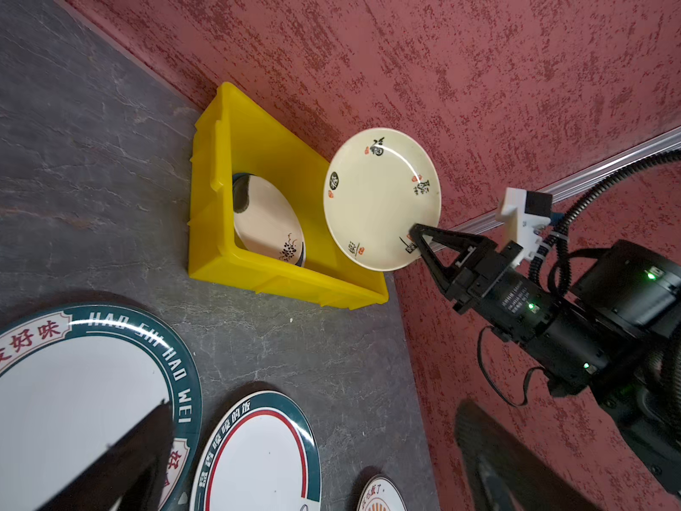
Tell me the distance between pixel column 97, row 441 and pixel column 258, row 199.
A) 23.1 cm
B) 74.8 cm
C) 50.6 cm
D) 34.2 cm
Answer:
D) 34.2 cm
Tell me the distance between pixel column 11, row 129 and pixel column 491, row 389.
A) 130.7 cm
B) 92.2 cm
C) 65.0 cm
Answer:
B) 92.2 cm
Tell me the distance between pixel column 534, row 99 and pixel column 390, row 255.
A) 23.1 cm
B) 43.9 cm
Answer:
B) 43.9 cm
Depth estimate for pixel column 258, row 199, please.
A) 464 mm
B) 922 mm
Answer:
A) 464 mm
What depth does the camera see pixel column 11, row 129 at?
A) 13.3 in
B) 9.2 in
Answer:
B) 9.2 in
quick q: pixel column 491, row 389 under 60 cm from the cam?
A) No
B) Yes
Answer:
A) No
